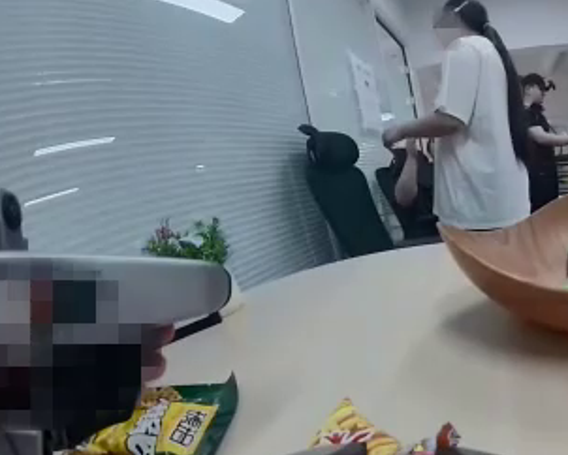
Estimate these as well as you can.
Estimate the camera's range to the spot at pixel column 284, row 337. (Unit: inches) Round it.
13

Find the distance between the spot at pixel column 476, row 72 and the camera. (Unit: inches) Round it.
30

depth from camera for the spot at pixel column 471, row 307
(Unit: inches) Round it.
9

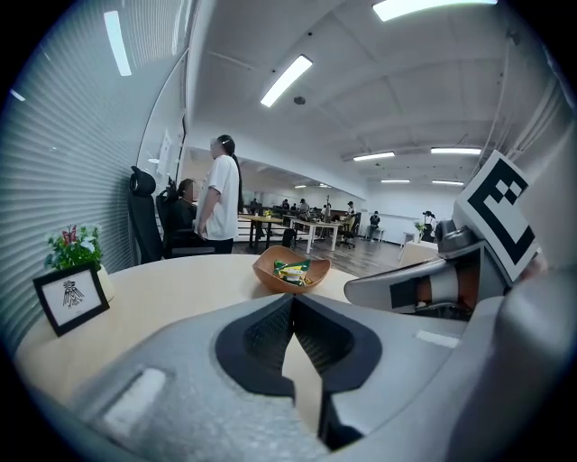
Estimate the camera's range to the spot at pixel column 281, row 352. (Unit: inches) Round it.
3

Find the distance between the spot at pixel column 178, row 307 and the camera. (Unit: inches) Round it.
9

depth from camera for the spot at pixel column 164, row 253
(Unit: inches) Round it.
43

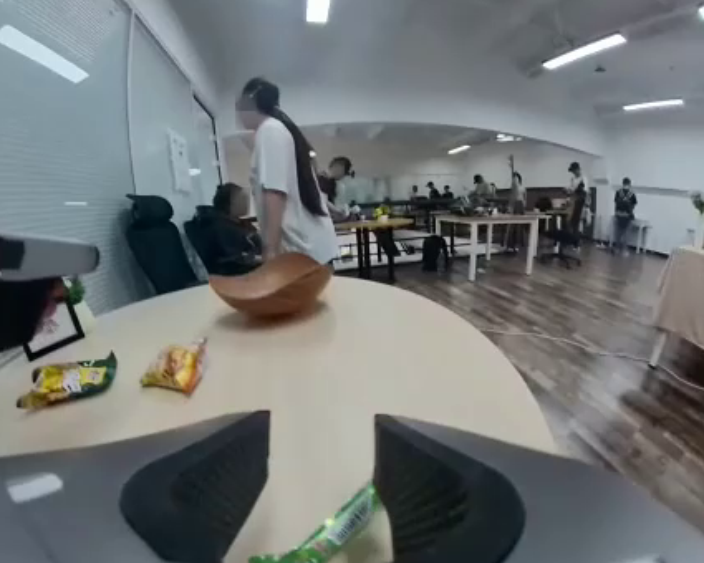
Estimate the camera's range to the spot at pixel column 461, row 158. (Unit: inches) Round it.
165

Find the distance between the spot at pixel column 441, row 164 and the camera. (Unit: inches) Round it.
165

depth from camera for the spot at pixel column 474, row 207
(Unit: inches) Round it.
111

